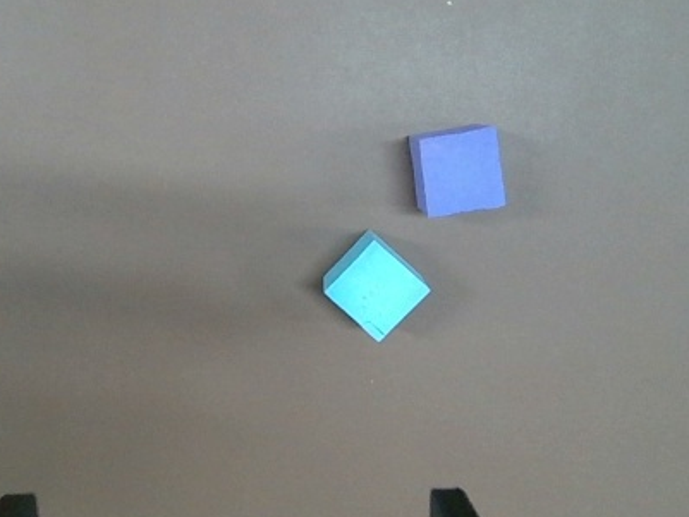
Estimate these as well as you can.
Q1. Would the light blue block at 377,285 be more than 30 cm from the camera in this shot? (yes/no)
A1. Yes.

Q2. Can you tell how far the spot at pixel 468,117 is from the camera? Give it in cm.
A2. 56.1

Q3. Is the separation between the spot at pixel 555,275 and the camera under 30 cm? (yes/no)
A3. No.

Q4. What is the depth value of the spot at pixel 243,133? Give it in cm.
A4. 55.8

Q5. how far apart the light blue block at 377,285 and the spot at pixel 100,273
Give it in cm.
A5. 24.7

